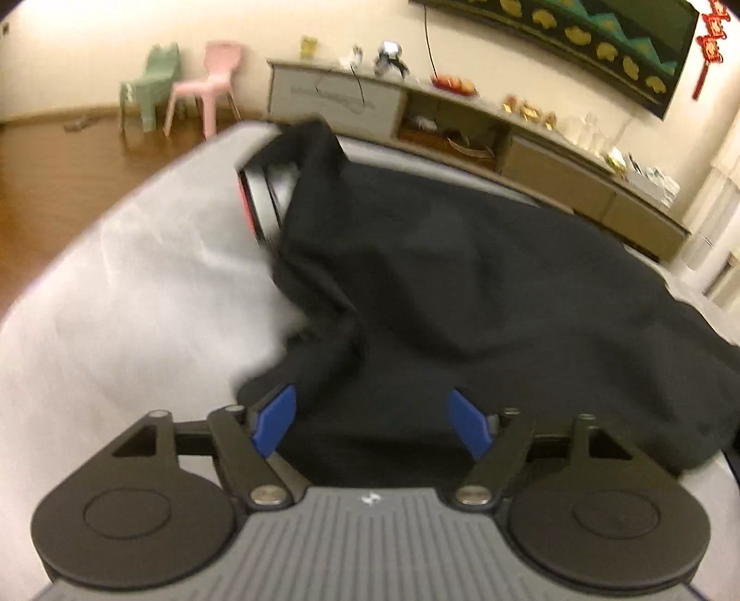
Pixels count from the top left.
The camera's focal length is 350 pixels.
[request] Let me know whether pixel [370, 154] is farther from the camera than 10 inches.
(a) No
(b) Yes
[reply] (b)
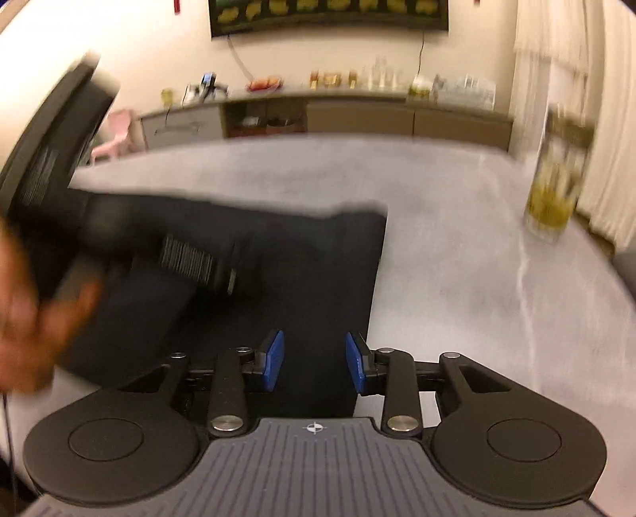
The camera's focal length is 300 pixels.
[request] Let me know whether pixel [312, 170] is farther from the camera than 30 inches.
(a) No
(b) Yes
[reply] (a)
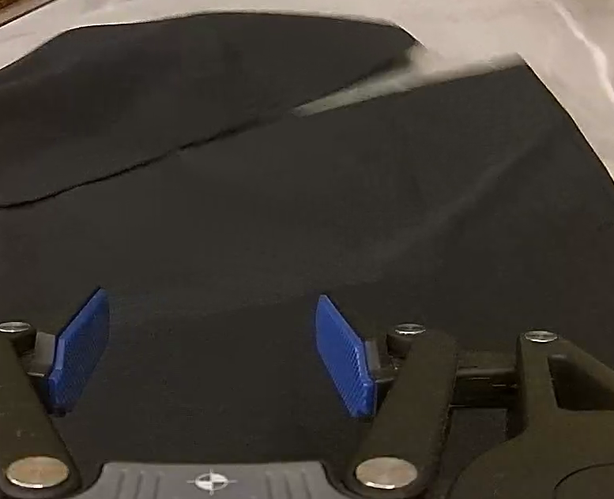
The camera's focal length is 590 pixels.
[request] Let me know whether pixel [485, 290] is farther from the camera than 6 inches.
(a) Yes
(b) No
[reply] (a)
